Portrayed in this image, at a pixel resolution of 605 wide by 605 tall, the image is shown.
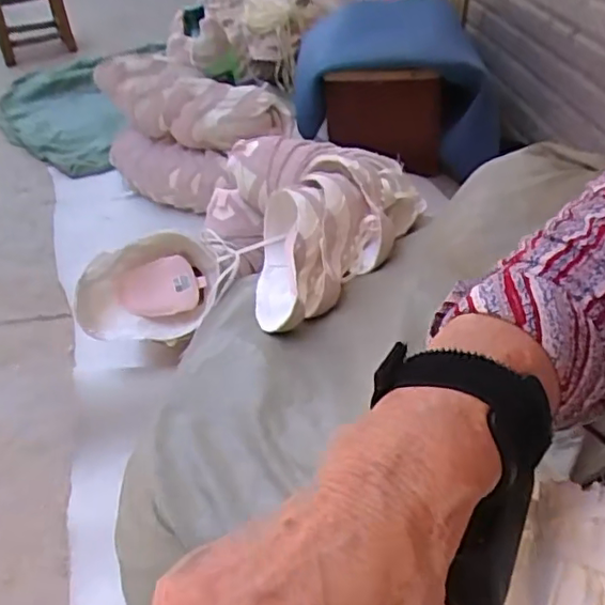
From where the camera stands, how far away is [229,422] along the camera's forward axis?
648mm

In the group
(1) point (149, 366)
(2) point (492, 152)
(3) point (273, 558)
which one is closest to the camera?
(3) point (273, 558)

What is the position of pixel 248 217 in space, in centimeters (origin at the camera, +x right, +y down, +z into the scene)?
(-9.2, -14.5, 109.9)

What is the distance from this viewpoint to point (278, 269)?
919mm

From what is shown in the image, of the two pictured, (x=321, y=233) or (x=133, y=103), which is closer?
(x=321, y=233)

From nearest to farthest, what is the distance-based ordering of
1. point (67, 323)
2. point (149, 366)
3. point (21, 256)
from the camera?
point (149, 366), point (67, 323), point (21, 256)

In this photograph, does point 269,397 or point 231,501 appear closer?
point 231,501

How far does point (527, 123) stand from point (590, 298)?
1.387 meters

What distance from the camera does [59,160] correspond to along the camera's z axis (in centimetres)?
175.0

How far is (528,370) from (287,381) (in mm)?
477

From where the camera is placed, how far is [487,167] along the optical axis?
753 millimetres

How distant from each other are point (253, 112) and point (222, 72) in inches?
12.47

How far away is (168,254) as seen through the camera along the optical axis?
95.9cm

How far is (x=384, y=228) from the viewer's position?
813mm

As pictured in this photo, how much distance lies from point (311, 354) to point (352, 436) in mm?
515

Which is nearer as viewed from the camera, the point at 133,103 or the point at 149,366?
the point at 149,366

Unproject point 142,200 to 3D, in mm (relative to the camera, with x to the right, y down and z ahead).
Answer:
(-386, -247, 1551)

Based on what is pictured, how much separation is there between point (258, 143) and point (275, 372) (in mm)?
481

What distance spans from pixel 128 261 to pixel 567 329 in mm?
757

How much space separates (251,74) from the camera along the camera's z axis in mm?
2205

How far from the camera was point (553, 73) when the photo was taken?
4.725 ft

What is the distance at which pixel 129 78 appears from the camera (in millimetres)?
1485

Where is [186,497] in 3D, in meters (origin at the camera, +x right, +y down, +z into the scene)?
(-0.107, 0.180, 0.592)
